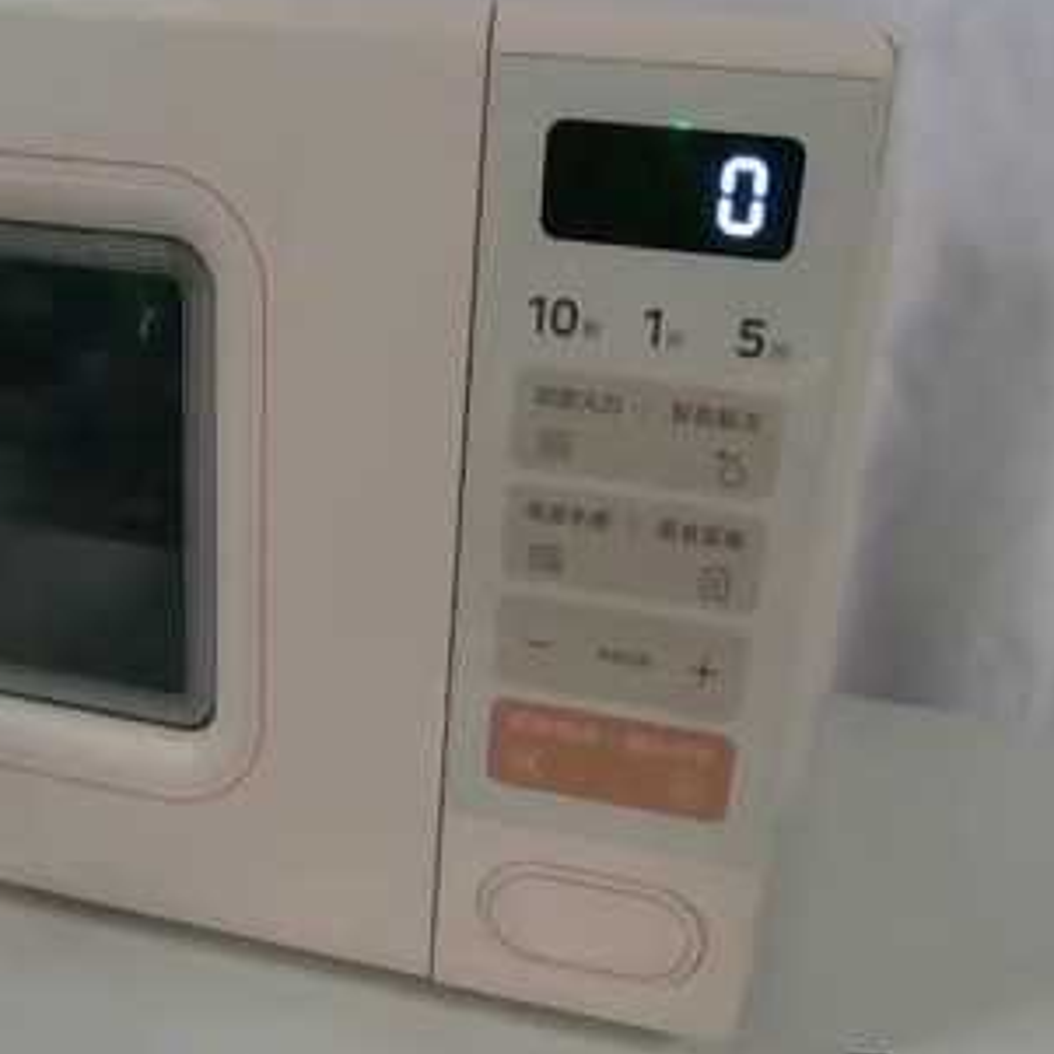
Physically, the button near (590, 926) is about 2.3 inches in length.
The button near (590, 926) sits 13.8 inches from the camera.
